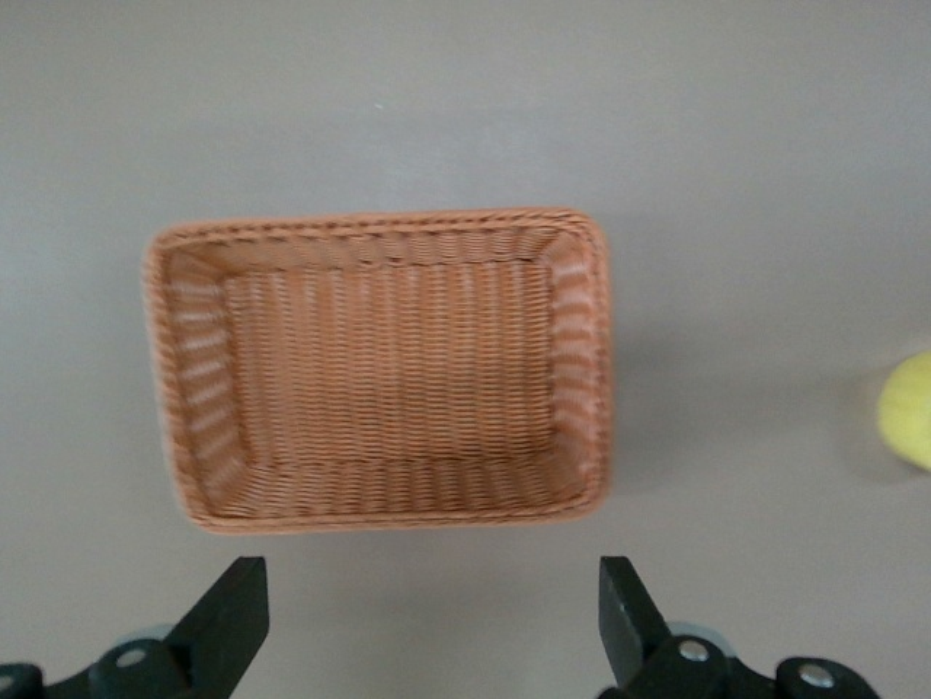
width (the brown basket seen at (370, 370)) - 9.4 inches
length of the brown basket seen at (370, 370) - 13.3 inches
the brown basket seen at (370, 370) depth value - 19.1 inches
